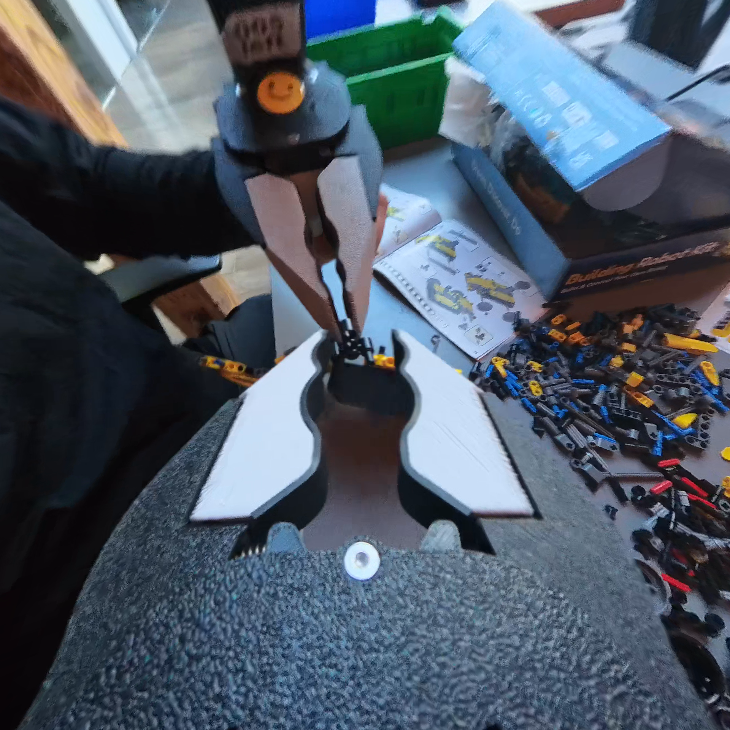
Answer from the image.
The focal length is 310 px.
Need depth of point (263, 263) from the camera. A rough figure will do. 147 centimeters.
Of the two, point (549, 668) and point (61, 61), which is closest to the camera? Point (549, 668).
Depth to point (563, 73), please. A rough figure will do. 26 centimeters.
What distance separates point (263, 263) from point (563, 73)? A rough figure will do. 140 centimeters.
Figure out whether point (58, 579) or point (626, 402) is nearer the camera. Point (58, 579).
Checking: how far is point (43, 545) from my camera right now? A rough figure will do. 20 centimeters.
